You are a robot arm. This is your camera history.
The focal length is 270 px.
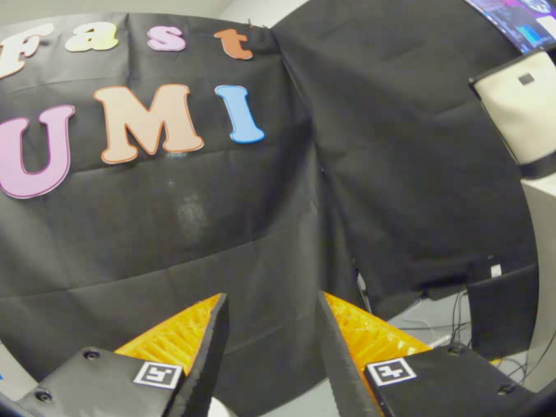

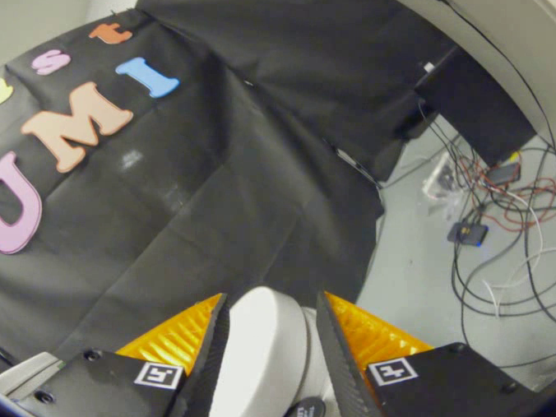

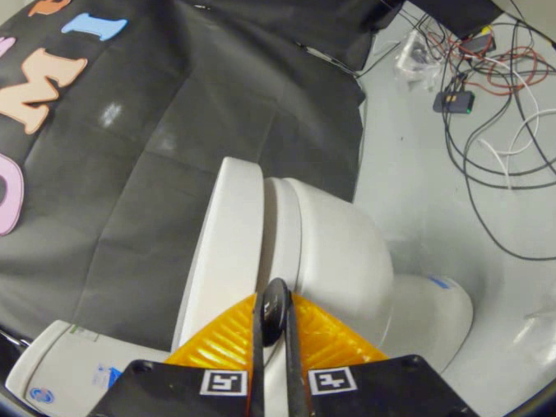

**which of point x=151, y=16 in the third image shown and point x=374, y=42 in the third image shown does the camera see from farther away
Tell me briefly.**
point x=374, y=42 in the third image shown

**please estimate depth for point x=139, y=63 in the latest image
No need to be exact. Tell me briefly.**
About 0.71 metres.

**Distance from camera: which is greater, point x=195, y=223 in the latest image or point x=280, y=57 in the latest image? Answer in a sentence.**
The farther one is point x=280, y=57 in the latest image.

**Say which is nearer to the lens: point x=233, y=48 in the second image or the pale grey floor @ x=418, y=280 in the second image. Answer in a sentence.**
The pale grey floor @ x=418, y=280 in the second image is nearer.

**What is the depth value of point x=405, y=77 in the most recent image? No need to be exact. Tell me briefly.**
Depth: 0.71 metres.

